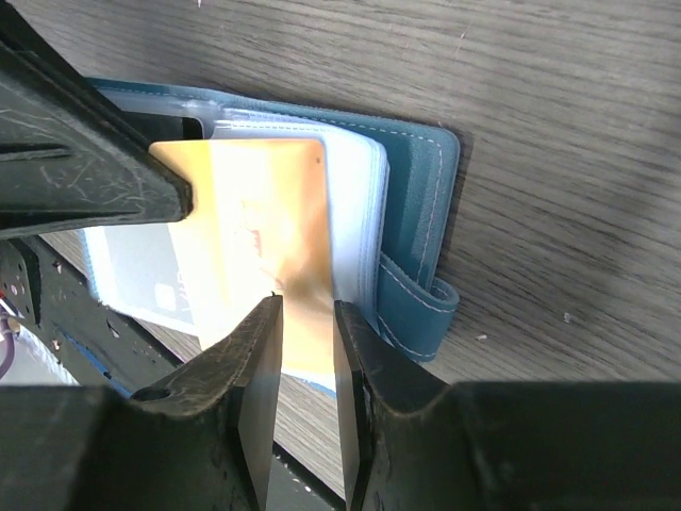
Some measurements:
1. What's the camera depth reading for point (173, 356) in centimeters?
Depth: 25.1 cm.
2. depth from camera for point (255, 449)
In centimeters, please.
Depth: 9.7 cm.
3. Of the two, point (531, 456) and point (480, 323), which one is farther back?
The farther one is point (480, 323).
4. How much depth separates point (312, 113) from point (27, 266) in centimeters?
Estimated 18.6 cm.
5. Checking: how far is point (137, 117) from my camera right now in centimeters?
Around 15.3 cm.
